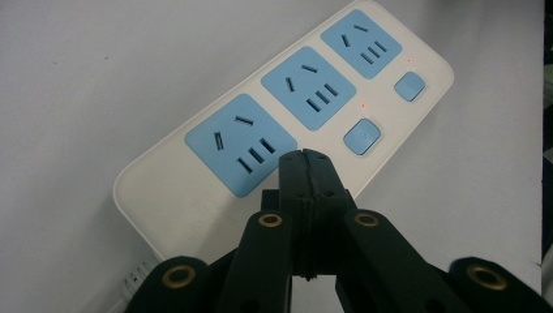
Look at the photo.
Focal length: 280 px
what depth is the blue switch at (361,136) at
The camera sees the blue switch at (361,136) at a depth of 12.5 cm.

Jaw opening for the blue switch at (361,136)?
The blue switch at (361,136) has a width of 1.1 cm.

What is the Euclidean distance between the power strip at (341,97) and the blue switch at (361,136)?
The Euclidean distance from the power strip at (341,97) to the blue switch at (361,136) measures 2.1 cm.

